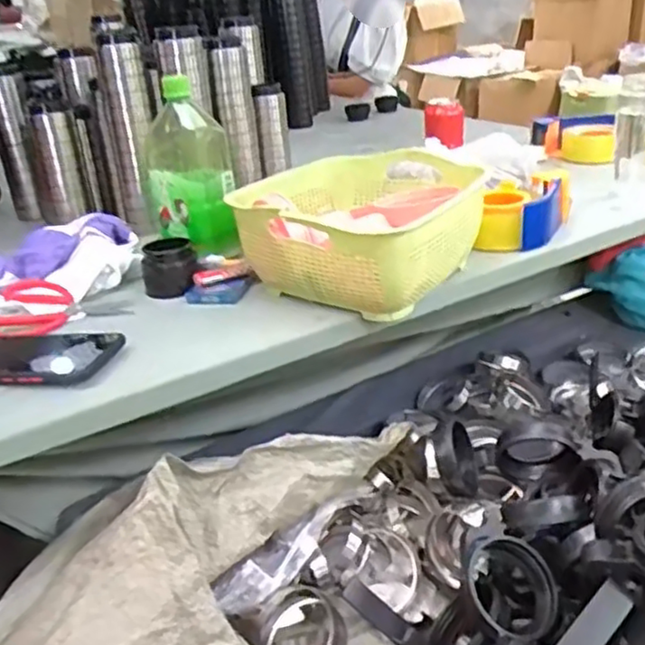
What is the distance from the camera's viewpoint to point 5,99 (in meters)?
1.040

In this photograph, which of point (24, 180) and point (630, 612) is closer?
point (630, 612)

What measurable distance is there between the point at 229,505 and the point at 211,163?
0.437 meters

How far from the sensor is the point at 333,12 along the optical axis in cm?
213.6

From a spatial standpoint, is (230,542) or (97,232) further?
(97,232)

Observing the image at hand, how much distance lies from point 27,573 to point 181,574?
185 millimetres

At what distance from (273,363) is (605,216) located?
57.2 centimetres

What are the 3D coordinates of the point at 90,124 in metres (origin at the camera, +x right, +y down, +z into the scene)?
(-0.327, -0.281, 0.990)

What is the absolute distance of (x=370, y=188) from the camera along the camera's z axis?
85.5 centimetres

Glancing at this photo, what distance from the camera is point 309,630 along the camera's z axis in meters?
0.546

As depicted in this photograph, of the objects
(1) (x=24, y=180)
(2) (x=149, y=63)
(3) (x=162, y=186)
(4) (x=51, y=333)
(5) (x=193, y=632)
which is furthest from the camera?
(1) (x=24, y=180)

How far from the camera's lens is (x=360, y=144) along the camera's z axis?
1547 mm

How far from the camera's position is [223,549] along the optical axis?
551mm

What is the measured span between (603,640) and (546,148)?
90.1cm

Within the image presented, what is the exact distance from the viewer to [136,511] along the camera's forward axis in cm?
52.2

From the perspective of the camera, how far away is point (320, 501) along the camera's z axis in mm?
601

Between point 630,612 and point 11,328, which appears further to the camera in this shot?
point 11,328

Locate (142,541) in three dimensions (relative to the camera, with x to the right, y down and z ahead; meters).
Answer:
(-0.131, 0.160, 0.514)

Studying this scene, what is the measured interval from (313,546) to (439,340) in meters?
0.471

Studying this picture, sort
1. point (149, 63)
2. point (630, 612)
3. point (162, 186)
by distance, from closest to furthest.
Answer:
point (630, 612) < point (162, 186) < point (149, 63)

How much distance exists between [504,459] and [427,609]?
0.147 m

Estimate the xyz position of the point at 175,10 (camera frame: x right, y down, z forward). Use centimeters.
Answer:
(-34.3, -73.1, 162.7)

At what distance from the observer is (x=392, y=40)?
202.0cm
